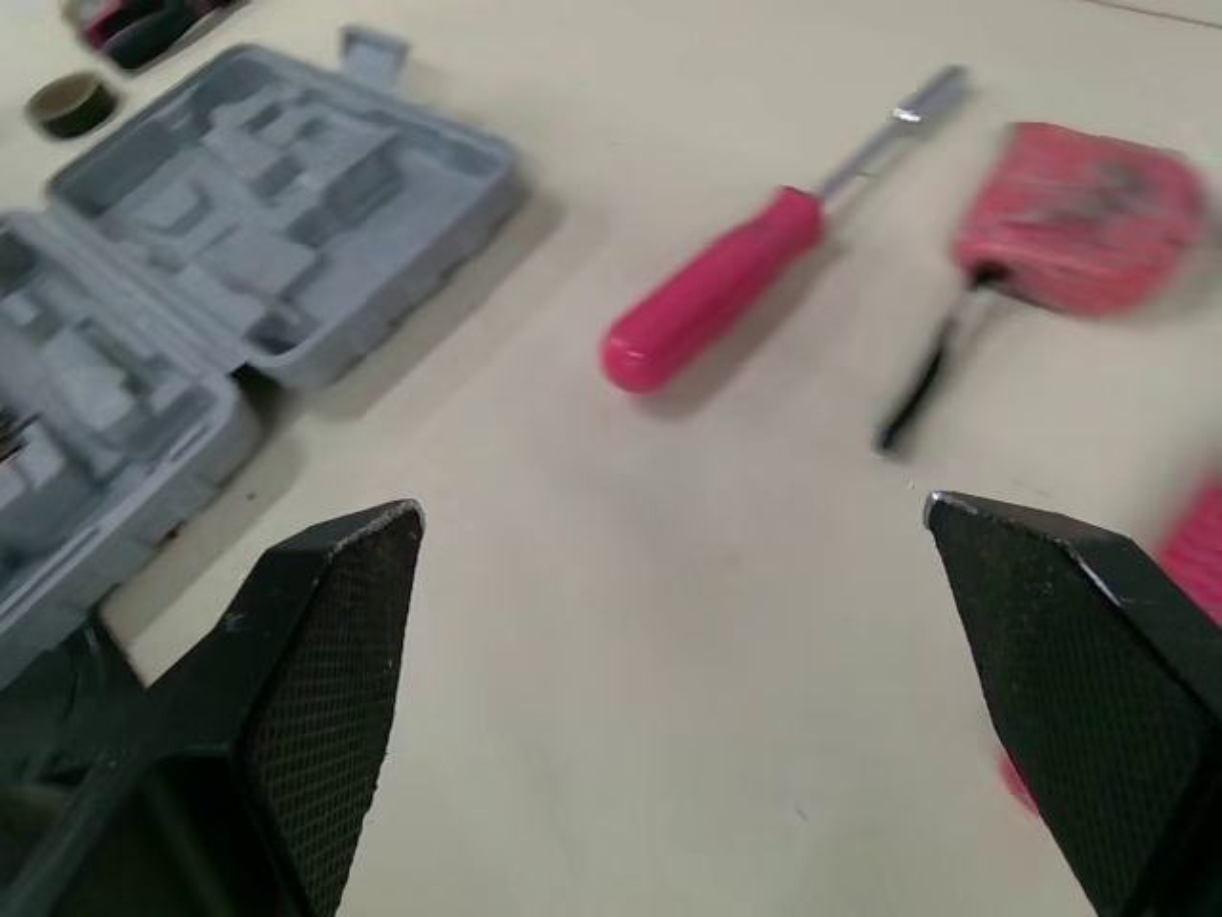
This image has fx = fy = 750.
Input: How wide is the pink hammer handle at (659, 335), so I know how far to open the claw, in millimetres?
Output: 22 millimetres
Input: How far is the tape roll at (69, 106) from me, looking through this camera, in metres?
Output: 0.385 metres
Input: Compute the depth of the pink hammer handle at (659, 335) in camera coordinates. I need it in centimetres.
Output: 21.2 centimetres
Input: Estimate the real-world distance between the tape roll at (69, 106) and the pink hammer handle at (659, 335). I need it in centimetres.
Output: 37.4 centimetres
